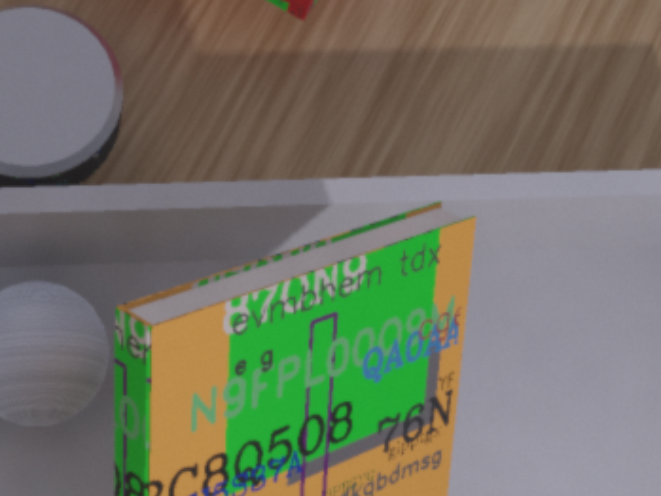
I want to know how far the spot at pixel (x=495, y=351) is from the ball near (x=36, y=353). Use m. Answer in JSON.
=> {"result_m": 0.214}
Give me the range from the camera to the spot at pixel (x=67, y=415). Use m. Answer in JSON.
=> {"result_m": 0.639}
Looking from the camera, how much further away is the spot at pixel (x=120, y=46) than the ball near (x=36, y=353), in m? Answer in JSON.
=> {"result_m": 0.116}
the camera and the spot at pixel (x=487, y=290) more than 2 m apart? Answer in JSON.
=> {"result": false}
Which has the larger depth value, the spot at pixel (x=495, y=351) or the spot at pixel (x=366, y=445)? Answer in JSON.
=> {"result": "spot at pixel (x=495, y=351)"}
Find the distance between the can near (x=29, y=97) and the camera. Use m. Answer in JSON.
=> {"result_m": 0.682}
What distance is the spot at pixel (x=476, y=476) from the camera at, in m? Answer in JSON.
=> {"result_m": 0.696}
